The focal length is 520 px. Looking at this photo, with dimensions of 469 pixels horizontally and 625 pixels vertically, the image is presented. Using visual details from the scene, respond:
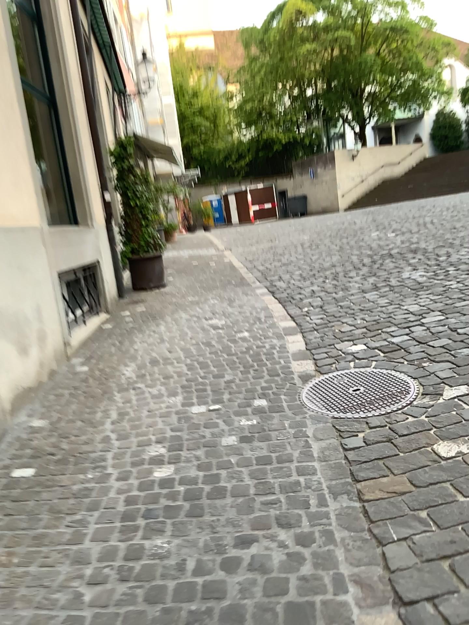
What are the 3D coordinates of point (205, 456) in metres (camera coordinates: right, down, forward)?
(-0.16, 0.75, 2.68)

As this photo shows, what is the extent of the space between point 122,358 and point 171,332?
0.73 meters

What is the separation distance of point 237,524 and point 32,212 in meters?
2.91

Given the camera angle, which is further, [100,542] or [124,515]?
[124,515]

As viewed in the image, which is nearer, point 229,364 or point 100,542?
point 100,542

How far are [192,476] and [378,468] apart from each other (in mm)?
876

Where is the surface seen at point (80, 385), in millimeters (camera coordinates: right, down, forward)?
(-1146, 556, 3855)

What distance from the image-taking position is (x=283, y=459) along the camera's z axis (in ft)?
8.48

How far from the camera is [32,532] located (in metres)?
2.24

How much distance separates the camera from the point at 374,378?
11.1 ft

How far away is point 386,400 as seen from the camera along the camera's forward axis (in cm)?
307

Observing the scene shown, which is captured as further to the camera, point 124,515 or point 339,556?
point 124,515

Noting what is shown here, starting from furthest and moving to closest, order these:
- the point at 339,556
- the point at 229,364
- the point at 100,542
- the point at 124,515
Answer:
1. the point at 229,364
2. the point at 124,515
3. the point at 100,542
4. the point at 339,556

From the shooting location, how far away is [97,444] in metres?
2.93

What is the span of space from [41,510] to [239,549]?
99 cm

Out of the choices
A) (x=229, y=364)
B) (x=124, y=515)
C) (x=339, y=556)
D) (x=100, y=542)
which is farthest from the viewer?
(x=229, y=364)

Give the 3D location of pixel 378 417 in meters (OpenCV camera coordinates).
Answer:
(0.79, 0.59, 2.87)

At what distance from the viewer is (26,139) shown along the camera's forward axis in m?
4.02

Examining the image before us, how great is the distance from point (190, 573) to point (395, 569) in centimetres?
73

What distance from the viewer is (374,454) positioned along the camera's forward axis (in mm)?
2527

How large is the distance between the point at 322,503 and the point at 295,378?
1442 millimetres

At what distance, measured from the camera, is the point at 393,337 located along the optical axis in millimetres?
4066

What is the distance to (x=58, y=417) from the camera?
3.34 metres
